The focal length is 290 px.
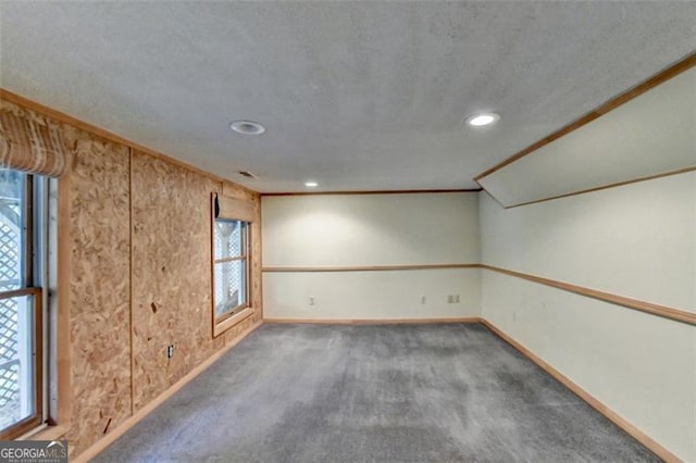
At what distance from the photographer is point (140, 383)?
91.6 inches

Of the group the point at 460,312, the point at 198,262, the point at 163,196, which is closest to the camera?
the point at 163,196

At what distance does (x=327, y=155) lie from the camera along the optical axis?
258cm

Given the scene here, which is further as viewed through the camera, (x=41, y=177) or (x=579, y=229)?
(x=579, y=229)

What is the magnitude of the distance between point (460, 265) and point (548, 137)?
2924 millimetres

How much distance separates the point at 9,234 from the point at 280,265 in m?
3.41

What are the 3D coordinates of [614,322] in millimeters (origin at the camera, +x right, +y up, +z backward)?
(2030, -690, -2213)

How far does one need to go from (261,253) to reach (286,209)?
86cm

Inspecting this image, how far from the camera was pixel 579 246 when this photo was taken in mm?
2588

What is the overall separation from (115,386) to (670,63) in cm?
364

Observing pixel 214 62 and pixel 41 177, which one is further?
pixel 41 177

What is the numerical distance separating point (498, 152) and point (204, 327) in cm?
346

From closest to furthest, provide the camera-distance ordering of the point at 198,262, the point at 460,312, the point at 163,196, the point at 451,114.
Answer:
the point at 451,114 → the point at 163,196 → the point at 198,262 → the point at 460,312

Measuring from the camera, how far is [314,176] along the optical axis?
3484 mm

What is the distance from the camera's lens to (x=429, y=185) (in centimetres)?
424

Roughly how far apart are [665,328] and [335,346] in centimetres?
305

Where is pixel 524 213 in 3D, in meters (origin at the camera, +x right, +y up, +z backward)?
(2.08, 0.21, -3.43)

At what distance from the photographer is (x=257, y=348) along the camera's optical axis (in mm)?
3715

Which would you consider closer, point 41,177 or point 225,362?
point 41,177

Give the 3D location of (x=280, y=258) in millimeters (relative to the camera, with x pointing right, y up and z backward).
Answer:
(-1148, -450, -4914)

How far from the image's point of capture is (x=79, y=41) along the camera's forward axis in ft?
3.49

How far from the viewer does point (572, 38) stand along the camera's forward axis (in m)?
1.07

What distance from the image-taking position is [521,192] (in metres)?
3.20
